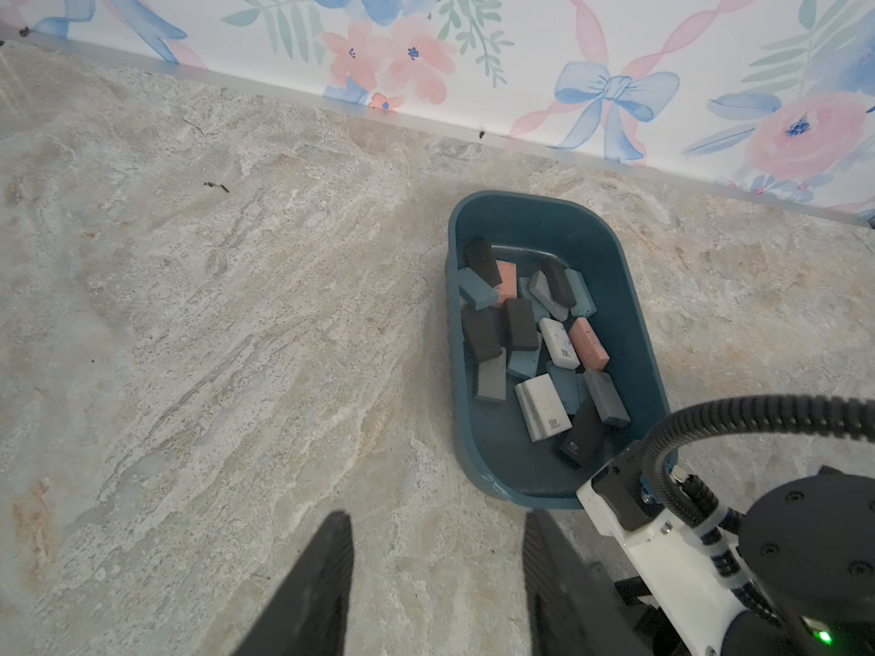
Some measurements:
(1) Is the dark eraser located at (x=521, y=317) positioned less than 6 inches from the arm's fingertips? Return a boolean.
Solution: false
(2) Please estimate how far the white eraser located at (x=563, y=355) lies ahead of the gripper tips along its pointing axis. I need it in inches. Don't use digits.
Solution: ten inches
(3) In gripper-forward terms, how far away is the blue eraser located at (x=481, y=296) from the tips? I need it in inches. Don't use digits.
Solution: eleven inches
